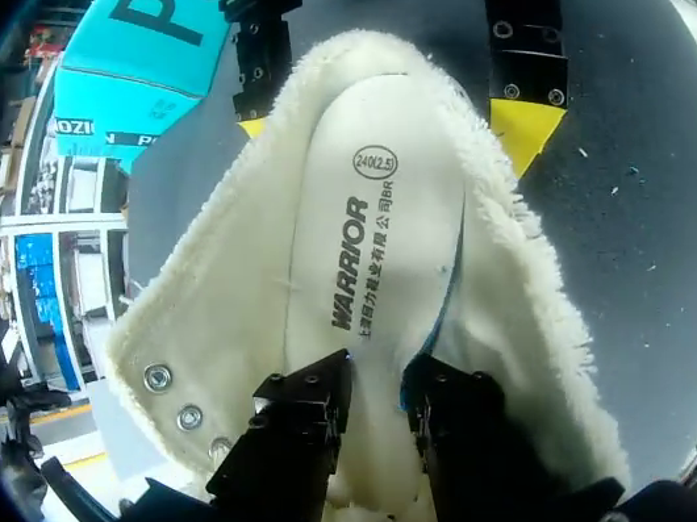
Given the smooth cream insole @ <372, 232> and the point at <199, 136>, the farther one from the lens is the point at <199, 136>.
As for the point at <151, 204> and the point at <337, 134>, the farther away is the point at <151, 204>.
The z-distance from the camera to the point at <343, 301> is 0.102 m.
Comparing how far the point at <574, 113> and the point at <308, 44> are from the camera, the farther is the point at <308, 44>.
